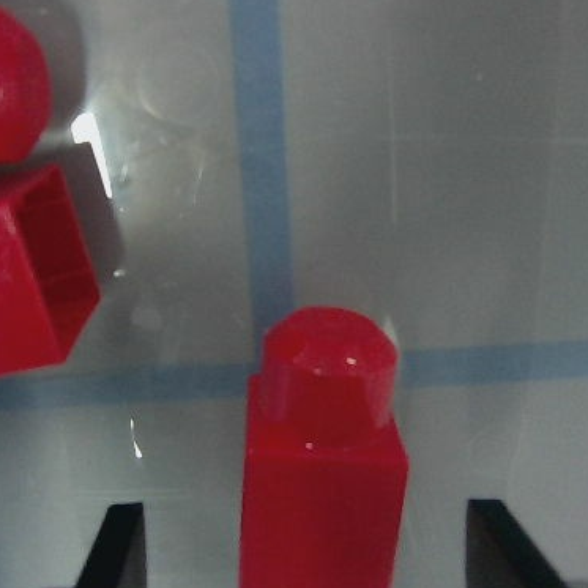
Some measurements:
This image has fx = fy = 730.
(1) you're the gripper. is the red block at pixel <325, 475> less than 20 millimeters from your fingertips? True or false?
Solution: False
